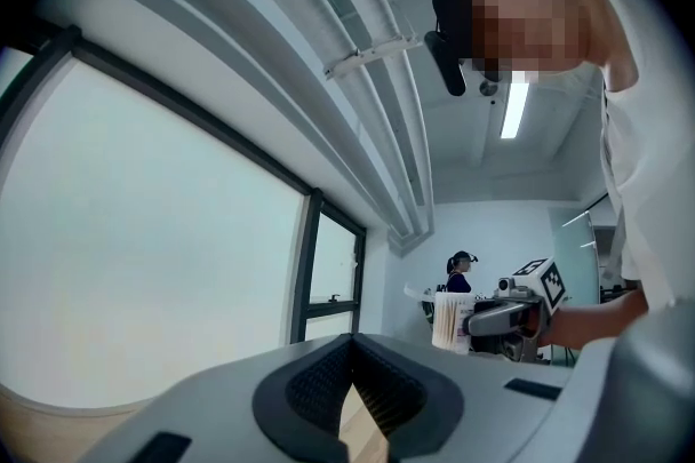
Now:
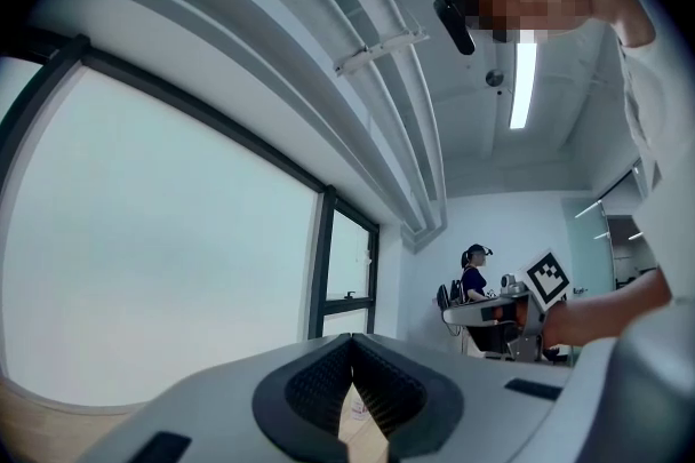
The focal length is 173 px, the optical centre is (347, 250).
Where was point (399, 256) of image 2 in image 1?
[385, 260]
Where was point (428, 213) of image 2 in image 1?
[415, 218]
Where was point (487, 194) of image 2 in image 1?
[475, 202]
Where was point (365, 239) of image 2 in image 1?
[351, 242]
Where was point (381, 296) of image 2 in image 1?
[366, 300]
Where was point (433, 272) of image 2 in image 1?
[419, 276]
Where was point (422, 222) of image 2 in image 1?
[409, 227]
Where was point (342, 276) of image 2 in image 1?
[326, 278]
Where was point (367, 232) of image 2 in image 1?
[353, 235]
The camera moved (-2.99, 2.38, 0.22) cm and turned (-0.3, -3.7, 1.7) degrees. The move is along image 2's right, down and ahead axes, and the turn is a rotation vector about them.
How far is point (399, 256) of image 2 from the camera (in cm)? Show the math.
Match in image 1: (385, 260)
Lens distortion: small
With the camera's turn undone = (385, 260) rotated by (0.3, 3.7, -1.7) degrees = (397, 258)
Disparity in x = 397 − 399 = -2 px, too small to triangulate
Depth ≈ 183.2 cm
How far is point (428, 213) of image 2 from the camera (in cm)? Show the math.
Match in image 1: (415, 218)
Lens distortion: small
With the camera's turn undone = (415, 218) rotated by (0.3, 3.7, -1.7) degrees = (427, 214)
Disparity in x = 427 − 428 = -1 px, too small to triangulate
Depth ≈ 211.3 cm
